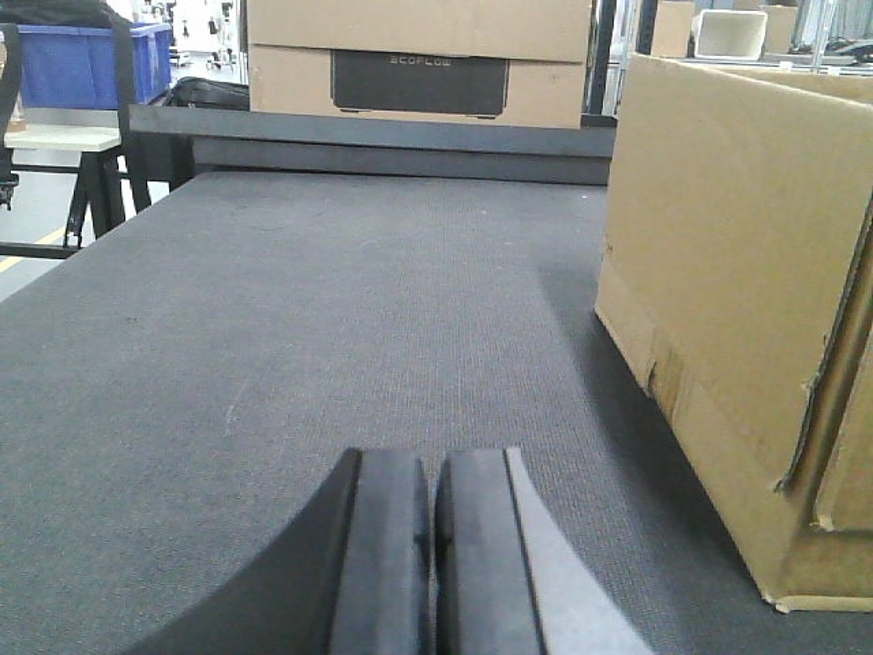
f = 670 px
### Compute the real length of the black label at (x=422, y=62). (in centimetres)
Approximately 23.6 centimetres.

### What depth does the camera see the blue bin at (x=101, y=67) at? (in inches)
Looks like 52.0 inches.

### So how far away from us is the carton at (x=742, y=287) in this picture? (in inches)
About 11.6 inches.

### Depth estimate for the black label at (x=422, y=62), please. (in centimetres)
Roughly 91.1 centimetres from the viewpoint.

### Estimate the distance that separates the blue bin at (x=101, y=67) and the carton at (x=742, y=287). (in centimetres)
Best guess: 135.1 centimetres.

